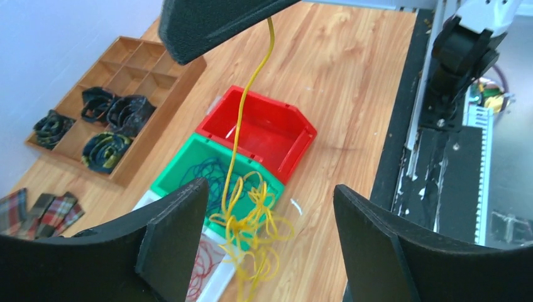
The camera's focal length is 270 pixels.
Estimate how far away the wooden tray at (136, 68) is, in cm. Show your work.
True size ≈ 34.8 cm
Edge pixels: (74, 166), (156, 42)
Size in pixels = sqrt((156 - 74)^2 + (166 - 42)^2) = 149 px
Depth = focal length * true size / size in pixels = 270 * 34.8 / 149 = 63.1 cm
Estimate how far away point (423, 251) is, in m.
0.063
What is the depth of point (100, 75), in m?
0.683
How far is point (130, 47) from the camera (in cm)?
71.0
